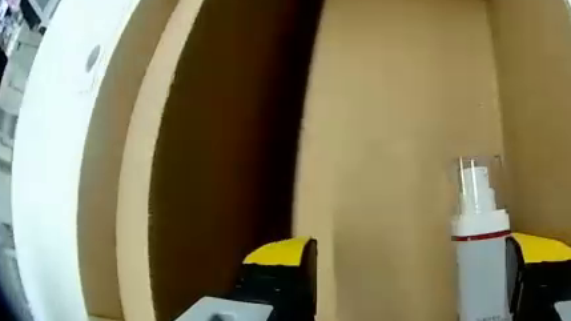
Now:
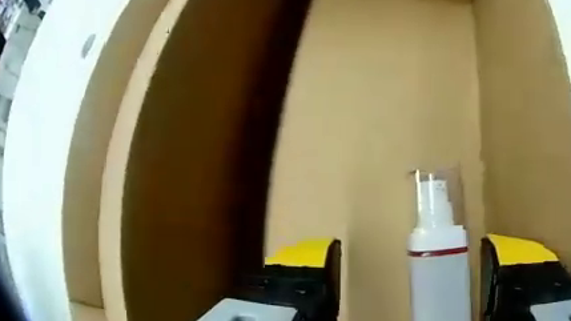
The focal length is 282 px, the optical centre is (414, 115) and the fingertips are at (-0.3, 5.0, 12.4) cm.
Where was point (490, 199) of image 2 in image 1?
[515, 190]
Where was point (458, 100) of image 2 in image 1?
[478, 95]
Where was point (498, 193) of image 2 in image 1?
[521, 187]
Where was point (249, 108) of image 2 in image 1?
[268, 109]
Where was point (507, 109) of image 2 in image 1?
[529, 103]
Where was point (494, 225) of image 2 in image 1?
[518, 219]
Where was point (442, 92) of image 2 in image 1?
[462, 87]
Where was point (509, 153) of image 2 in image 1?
[531, 147]
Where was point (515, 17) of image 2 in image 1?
[533, 13]
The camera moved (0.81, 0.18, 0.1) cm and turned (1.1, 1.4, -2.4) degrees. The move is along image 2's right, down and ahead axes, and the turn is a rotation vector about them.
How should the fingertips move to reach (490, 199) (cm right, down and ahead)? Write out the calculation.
Same point in image 1: (515, 190)
Lens distortion: too large to triangulate
Estimated depth ≈ 14.8 cm
Right of the camera ≈ 4.2 cm
Down from the camera ≈ 4.6 cm
Offset = (right, down, depth) - fingertips = (4.2, 4.6, 14.8) - (-0.3, 5.0, 12.4) = (4.5, -0.4, 2.4) cm
Would closing now pinch that exact spot? no
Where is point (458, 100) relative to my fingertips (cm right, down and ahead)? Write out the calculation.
Same point in image 1: (478, 95)
Lens distortion: too large to triangulate
Estimated depth ≈ 18.0 cm
Right of the camera = (x - centre x) · depth / focal length = (458 - 414) · 18.0 / 282 = 2.8 cm
Down from the camera = (y - centre y) · depth / focal length = (100 - 115) · 18.0 / 282 = -1.0 cm
Offset = (right, down, depth) - fingertips = (2.8, -1.0, 18.0) - (-0.3, 5.0, 12.4) = (3.1, -6.0, 5.6) cm
Would closing now pinch that exact spot? no
